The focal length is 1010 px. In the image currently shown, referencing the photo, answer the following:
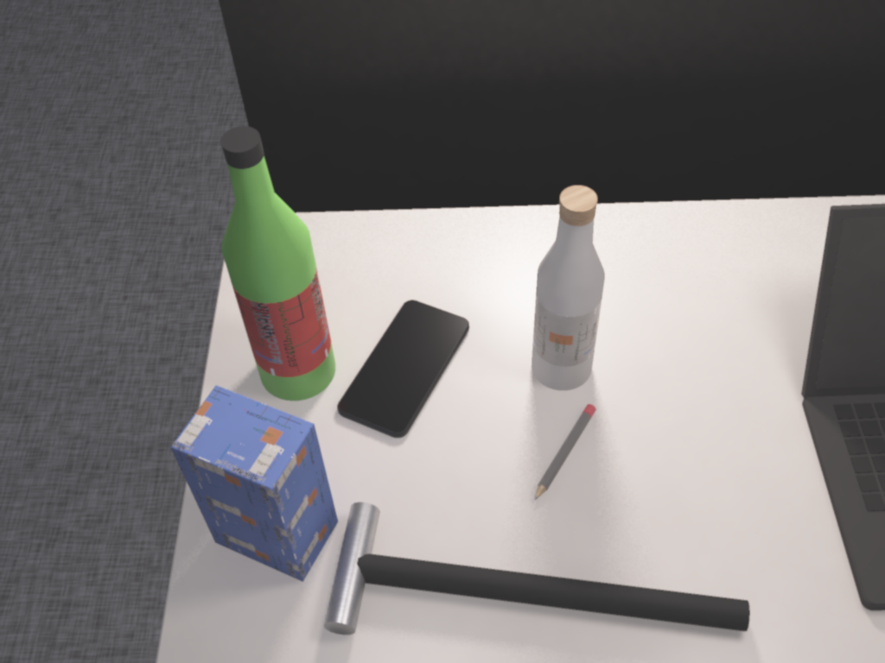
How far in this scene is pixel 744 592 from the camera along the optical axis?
848 mm

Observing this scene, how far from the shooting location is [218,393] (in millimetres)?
793

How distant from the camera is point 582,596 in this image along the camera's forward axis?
32.48 inches

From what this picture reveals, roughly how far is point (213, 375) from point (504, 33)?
534mm

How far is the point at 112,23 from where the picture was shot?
8.797ft

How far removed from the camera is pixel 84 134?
240.9 centimetres

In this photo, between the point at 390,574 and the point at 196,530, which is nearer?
the point at 390,574

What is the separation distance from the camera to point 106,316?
2057mm

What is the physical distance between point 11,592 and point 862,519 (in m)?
1.389

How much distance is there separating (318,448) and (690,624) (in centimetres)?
33.6

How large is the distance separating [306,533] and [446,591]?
126mm

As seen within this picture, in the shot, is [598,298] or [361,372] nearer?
[598,298]

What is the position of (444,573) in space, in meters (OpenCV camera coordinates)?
(0.002, 0.202, 0.840)

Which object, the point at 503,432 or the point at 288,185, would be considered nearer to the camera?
the point at 503,432

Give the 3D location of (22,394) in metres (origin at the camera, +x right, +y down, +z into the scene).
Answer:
(-0.811, 0.121, 1.943)

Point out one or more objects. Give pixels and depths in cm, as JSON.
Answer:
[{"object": "box", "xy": [258, 481], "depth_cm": 74.3}, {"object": "pencil", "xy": [565, 450], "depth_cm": 92.8}]

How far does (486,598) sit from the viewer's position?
843mm

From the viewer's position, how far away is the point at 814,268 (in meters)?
1.065
